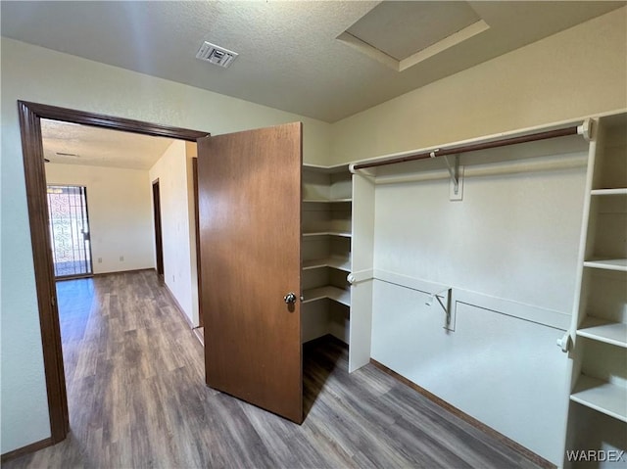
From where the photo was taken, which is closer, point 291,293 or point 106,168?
point 291,293

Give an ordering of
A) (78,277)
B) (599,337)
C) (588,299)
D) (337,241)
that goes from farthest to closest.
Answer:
(78,277) > (337,241) > (588,299) > (599,337)

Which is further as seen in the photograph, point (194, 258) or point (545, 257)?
point (194, 258)

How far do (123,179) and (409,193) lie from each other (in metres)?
6.55

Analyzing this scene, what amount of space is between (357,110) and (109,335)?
3.72 metres

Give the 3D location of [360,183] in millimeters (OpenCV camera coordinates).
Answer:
(393, -431, 2240)

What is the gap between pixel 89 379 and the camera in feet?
7.57

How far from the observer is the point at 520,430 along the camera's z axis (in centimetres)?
160

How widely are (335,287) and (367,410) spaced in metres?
1.18

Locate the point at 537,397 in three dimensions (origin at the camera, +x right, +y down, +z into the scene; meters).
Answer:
(1.29, 0.94, 1.53)

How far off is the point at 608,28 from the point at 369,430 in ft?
8.44

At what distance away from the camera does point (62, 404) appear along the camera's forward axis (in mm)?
1697

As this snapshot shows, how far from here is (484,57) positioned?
1641 millimetres

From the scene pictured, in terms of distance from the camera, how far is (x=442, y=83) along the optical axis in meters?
1.91

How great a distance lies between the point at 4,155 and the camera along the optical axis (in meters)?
1.46

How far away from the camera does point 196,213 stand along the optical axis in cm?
318

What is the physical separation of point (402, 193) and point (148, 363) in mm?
2833

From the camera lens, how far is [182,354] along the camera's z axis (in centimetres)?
272

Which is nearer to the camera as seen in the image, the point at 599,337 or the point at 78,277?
the point at 599,337

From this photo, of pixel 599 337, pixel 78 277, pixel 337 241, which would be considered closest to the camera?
pixel 599 337

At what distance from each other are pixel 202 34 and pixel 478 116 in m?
1.74

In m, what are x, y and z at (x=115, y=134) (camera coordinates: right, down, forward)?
(-2.51, -1.26, 3.35)

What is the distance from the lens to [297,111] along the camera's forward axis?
2535mm
